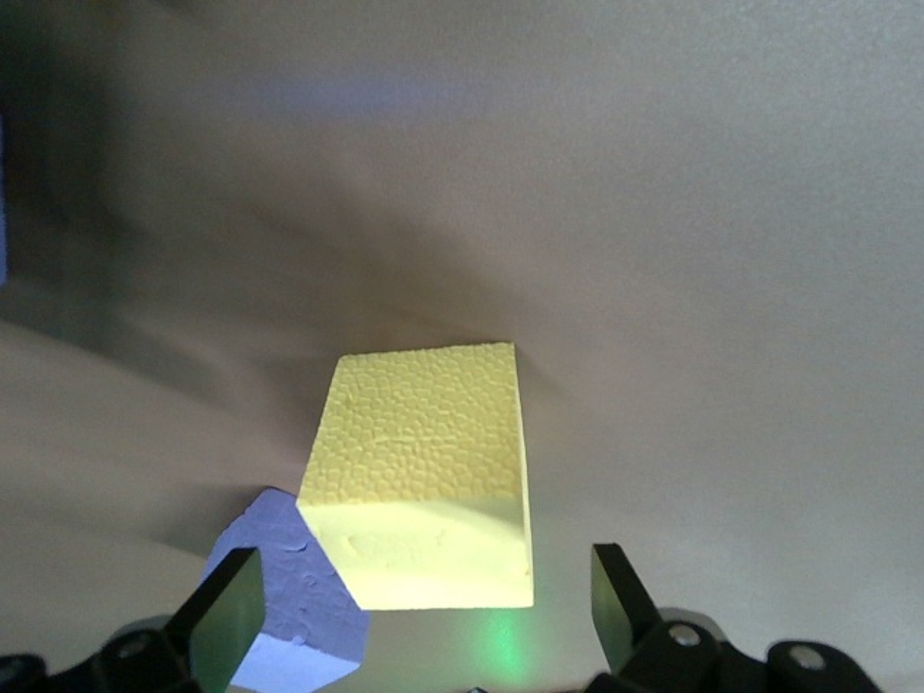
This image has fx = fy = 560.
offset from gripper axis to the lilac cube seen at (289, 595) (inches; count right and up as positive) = [-2.2, -1.6]
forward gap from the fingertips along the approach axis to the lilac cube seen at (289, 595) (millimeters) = 47
